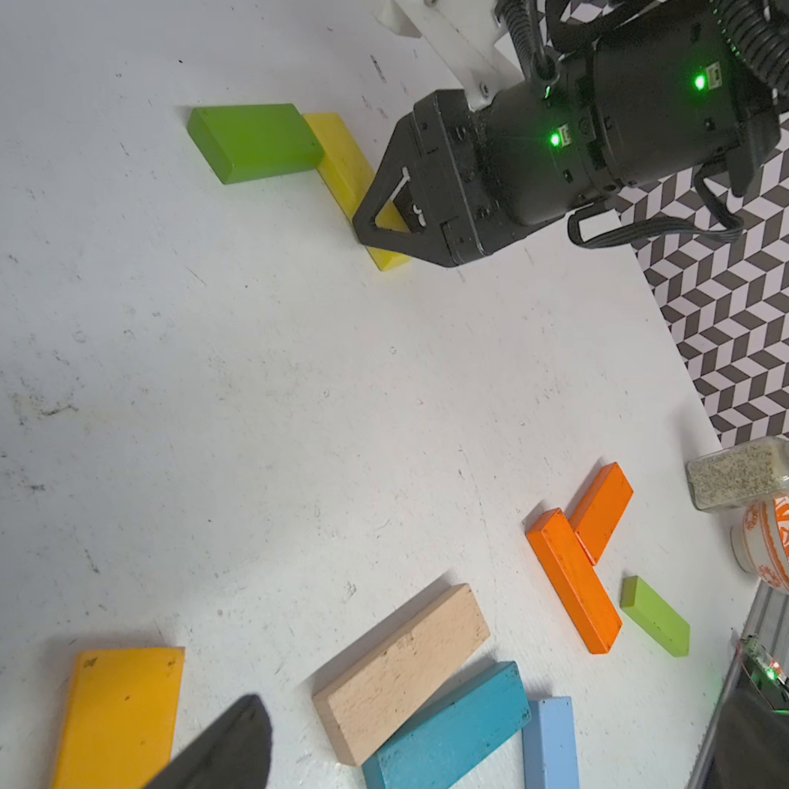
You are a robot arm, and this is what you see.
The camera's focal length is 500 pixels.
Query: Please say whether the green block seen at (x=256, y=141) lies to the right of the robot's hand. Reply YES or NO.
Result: NO
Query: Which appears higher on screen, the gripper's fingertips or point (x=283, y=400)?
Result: Point (x=283, y=400) is higher in the 2D image.
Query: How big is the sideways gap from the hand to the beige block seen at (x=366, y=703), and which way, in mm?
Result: Just about 43 mm left.
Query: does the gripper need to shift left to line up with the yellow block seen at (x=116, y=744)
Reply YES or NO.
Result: YES
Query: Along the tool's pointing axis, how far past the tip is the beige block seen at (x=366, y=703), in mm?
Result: 76 mm along the approach axis.
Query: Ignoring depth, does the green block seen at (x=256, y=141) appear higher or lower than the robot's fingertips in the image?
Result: In the image, the green block seen at (x=256, y=141) appears higher than the robot's fingertips.
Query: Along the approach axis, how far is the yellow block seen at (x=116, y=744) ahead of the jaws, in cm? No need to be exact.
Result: 3 cm forward.
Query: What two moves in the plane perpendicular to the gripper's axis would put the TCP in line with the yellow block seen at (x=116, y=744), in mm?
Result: Move the gripper 108 mm left and 65 mm down.
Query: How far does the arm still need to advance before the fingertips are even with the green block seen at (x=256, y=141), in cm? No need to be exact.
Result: Around 23 cm forward.
